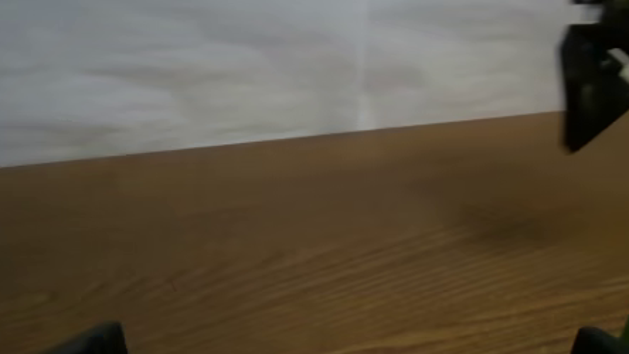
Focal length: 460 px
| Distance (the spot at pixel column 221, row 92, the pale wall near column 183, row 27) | 9 cm |
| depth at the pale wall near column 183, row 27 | 57 cm |
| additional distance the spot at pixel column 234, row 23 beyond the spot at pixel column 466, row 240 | 14 cm |
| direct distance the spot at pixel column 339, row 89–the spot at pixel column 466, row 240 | 30 cm |
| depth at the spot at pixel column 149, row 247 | 44 cm |
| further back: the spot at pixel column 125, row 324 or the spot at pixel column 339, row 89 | the spot at pixel column 339, row 89 |
